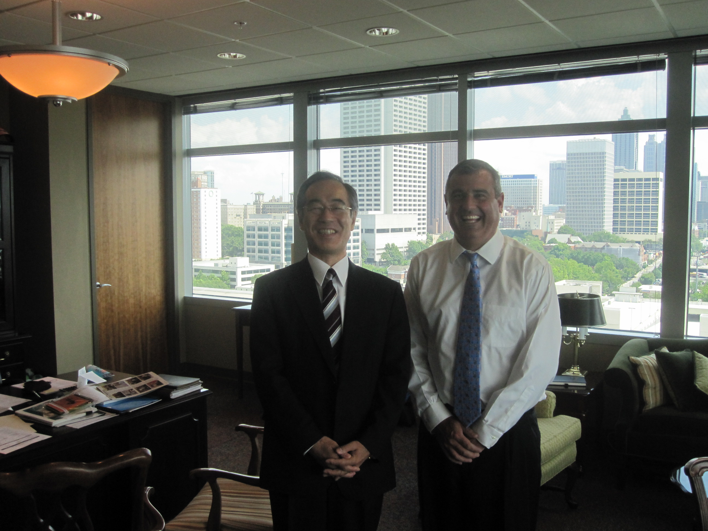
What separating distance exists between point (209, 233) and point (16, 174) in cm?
193

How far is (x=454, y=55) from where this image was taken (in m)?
4.50

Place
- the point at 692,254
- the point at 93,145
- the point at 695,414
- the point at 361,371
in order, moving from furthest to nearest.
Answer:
the point at 93,145 > the point at 692,254 > the point at 695,414 > the point at 361,371

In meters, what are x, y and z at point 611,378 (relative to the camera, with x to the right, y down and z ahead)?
(1.57, 0.69, 3.66)

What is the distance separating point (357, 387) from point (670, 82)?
3629 millimetres

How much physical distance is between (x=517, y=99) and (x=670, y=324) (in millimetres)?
2032

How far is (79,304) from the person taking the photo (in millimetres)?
5211

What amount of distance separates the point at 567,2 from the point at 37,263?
4430 mm

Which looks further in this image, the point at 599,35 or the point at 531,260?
the point at 599,35

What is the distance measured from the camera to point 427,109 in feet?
16.7

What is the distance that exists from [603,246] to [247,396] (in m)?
3.37

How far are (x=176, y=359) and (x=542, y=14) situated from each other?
4.75 metres

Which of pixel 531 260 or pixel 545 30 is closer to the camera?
pixel 531 260

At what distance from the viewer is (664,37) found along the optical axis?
4012 millimetres

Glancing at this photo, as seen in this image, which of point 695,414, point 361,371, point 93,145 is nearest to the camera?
point 361,371

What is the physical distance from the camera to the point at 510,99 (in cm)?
475

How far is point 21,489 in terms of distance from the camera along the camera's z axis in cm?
169

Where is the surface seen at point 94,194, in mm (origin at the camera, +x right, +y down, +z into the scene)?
(-2324, -636, 5359)

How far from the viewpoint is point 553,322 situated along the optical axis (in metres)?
1.93

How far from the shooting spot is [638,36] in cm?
399

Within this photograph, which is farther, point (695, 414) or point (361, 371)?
point (695, 414)

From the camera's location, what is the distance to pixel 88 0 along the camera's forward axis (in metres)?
3.33

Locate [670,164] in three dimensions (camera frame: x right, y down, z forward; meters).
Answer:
(2.23, -0.71, 4.22)
